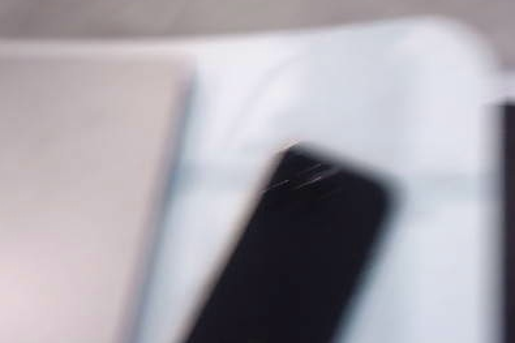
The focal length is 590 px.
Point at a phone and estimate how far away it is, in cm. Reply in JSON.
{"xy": [284, 287], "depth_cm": 32.8}
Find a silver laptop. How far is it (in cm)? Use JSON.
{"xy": [21, 157], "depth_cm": 37.0}
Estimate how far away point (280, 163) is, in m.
0.365
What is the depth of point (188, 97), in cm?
39.5
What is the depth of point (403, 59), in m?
0.388
